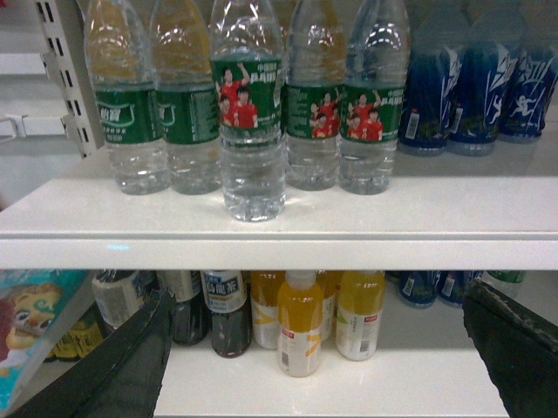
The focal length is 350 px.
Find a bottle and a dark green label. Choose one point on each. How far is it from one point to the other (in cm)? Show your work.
Bottle: pixel (117, 39), depth ≈ 32.9 cm
Dark green label: pixel (370, 112), depth ≈ 34.9 cm
Difference in the image plane ≈ 25.5 cm
Depth difference = 34.9 - 32.9 = 2.0 cm
Total distance = √(difference in the image plane² + depth difference²) = √(25.5² + 2.0²) = 25.6 cm
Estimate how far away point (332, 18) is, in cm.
33.3
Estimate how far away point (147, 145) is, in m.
0.377
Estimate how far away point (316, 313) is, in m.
0.472
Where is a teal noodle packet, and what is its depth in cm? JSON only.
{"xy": [33, 295], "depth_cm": 53.8}
